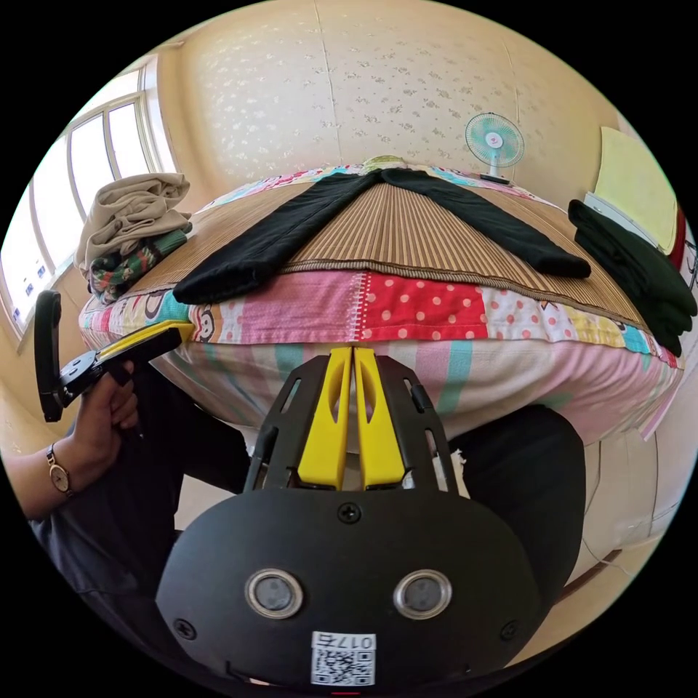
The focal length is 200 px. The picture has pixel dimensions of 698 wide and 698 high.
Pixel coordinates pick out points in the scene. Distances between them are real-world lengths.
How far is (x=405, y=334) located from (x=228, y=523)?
0.151m

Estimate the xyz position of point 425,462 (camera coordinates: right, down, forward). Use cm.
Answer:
(2.6, 3.5, 6.1)

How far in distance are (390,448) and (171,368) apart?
358 millimetres

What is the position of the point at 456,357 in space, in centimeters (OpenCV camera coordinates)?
(8.4, 0.0, 14.9)

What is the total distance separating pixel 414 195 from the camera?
39.6cm

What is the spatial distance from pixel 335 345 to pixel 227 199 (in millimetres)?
1300

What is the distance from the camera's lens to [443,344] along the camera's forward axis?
15.1 centimetres

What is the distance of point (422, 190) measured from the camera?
0.386m

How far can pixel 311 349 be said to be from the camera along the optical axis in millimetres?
173

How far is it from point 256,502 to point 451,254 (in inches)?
9.86

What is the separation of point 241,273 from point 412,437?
18.3 centimetres

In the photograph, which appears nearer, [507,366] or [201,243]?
[507,366]

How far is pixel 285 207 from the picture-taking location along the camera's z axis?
35.7cm

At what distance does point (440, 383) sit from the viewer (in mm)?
157

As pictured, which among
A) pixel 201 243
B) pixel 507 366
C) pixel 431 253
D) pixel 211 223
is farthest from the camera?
pixel 211 223

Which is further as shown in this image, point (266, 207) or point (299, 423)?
point (266, 207)

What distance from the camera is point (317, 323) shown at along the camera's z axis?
17.0cm

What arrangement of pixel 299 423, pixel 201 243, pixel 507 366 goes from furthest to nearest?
pixel 201 243 > pixel 507 366 > pixel 299 423

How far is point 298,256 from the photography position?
7.94 inches

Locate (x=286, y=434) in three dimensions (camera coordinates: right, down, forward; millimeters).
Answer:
(-23, 28, 70)

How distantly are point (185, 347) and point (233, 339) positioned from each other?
0.094 metres

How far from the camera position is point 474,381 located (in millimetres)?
151

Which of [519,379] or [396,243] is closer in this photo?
[519,379]
